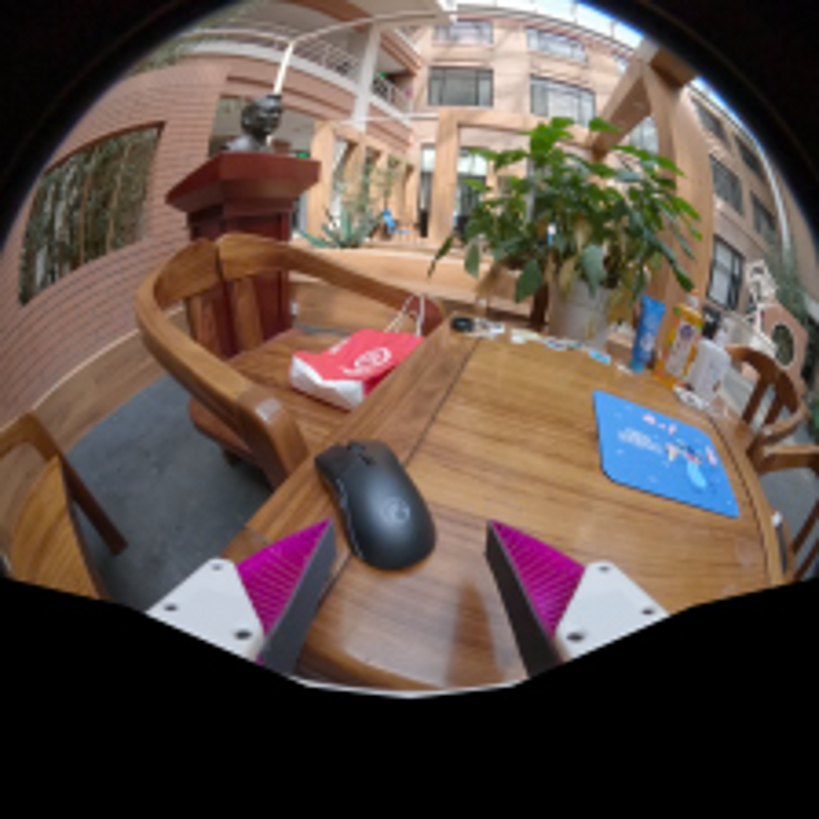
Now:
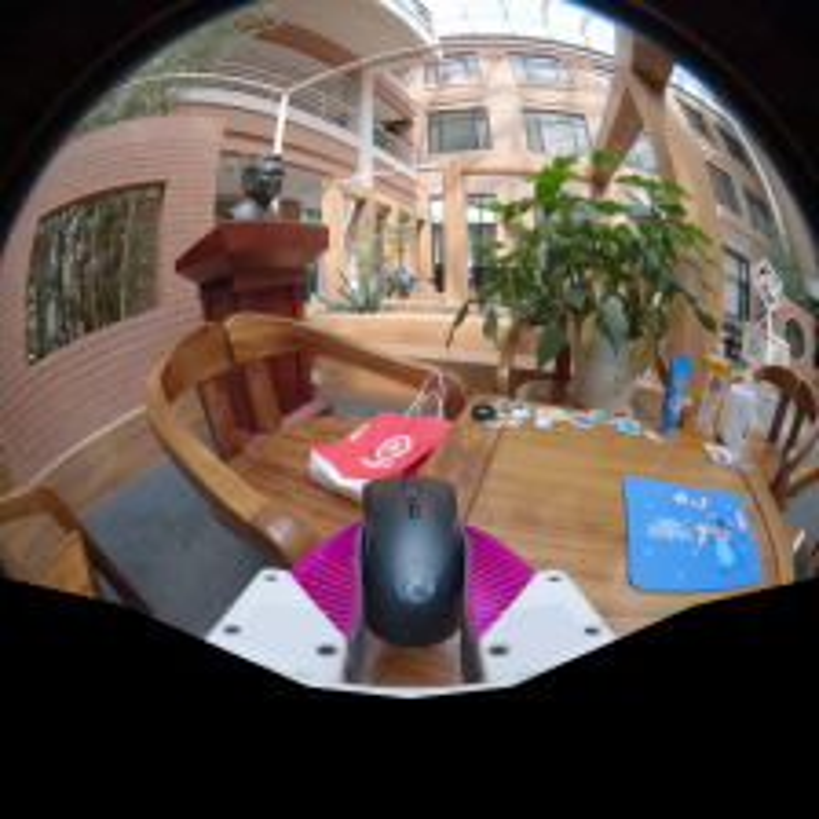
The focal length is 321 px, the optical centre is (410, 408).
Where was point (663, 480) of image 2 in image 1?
[632, 401]
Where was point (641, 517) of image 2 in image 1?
[611, 424]
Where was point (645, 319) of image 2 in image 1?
[624, 274]
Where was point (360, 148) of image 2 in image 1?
[357, 94]
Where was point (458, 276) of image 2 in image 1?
[443, 221]
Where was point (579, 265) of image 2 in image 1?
[564, 214]
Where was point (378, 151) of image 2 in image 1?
[376, 99]
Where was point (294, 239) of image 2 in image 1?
[286, 172]
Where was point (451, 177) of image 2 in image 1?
[447, 127]
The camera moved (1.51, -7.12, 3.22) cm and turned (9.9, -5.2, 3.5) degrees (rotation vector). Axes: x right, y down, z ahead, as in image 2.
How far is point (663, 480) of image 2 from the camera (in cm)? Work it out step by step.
In image 1: (632, 401)
Lens distortion: too large to triangulate
Estimated depth: about 35.5 cm
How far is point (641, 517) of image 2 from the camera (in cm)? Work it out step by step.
In image 1: (611, 424)
Lens distortion: too large to triangulate
Estimated depth: about 29.7 cm
